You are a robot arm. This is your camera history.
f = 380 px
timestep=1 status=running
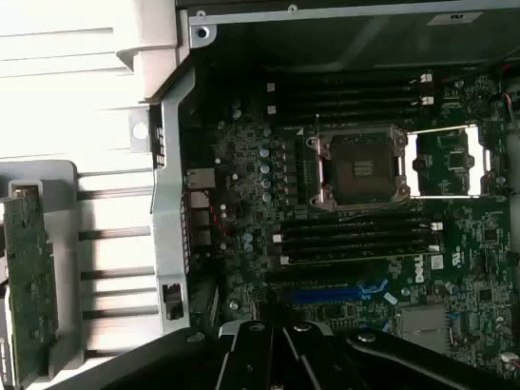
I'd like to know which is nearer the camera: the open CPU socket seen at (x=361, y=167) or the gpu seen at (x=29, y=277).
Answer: The gpu.
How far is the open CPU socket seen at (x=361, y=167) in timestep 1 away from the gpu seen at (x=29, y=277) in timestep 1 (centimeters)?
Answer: 30.6cm.
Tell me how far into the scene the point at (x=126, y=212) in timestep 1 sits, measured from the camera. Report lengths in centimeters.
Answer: 36.4cm.
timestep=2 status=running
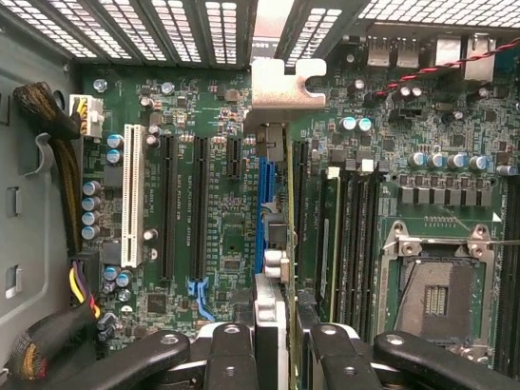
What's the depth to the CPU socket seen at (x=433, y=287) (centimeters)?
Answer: 24.8cm.
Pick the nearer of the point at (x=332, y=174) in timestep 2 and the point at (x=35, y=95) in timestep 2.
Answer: The point at (x=35, y=95) in timestep 2.
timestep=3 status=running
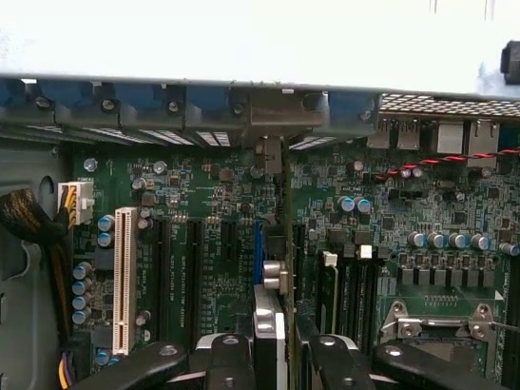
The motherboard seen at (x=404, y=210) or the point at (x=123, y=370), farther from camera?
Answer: The motherboard seen at (x=404, y=210).
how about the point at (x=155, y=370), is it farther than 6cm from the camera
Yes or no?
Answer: Yes.
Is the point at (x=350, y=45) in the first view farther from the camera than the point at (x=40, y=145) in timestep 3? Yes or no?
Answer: Yes.
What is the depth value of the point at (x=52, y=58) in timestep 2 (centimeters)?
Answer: 20.1cm.
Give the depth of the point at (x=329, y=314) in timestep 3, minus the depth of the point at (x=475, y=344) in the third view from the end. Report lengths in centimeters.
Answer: -15.7cm.
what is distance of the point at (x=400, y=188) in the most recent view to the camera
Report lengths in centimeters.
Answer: 23.2cm.
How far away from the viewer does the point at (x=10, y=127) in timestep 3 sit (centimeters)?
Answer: 12.9cm.
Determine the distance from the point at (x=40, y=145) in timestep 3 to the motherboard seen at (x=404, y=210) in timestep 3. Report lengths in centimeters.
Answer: 21.5cm.
